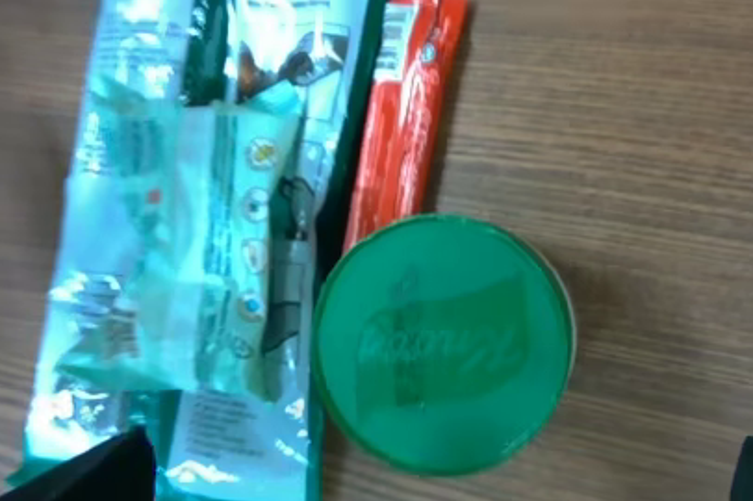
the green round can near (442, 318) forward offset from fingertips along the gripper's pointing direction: 57 mm
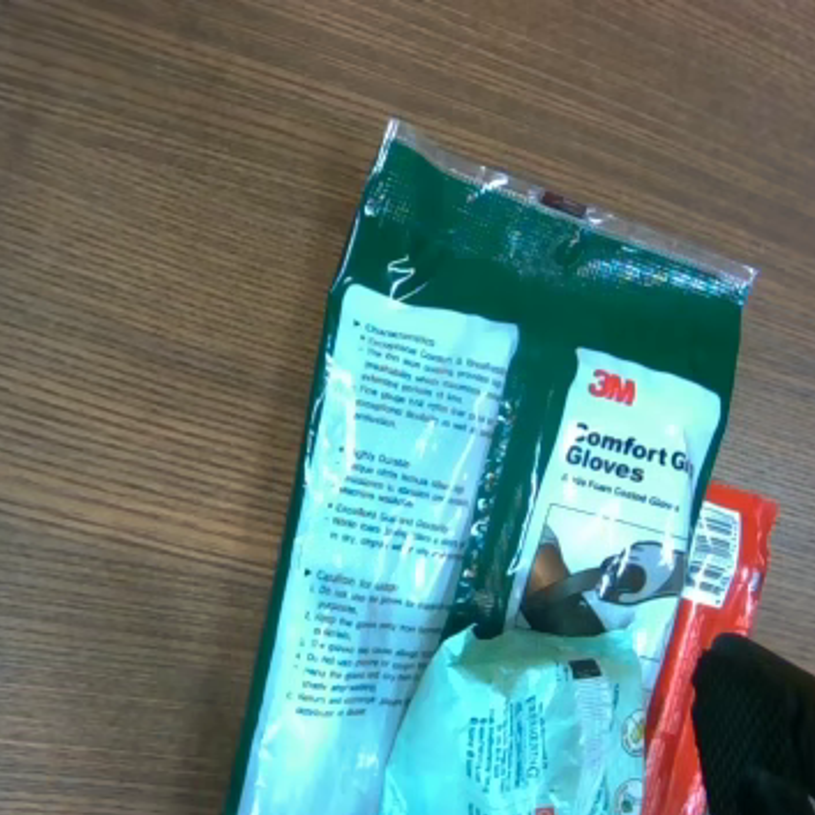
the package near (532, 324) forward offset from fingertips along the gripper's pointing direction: 132 mm
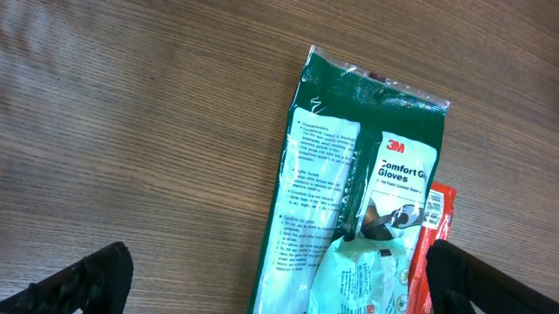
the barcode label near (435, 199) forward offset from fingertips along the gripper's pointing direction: 128 mm
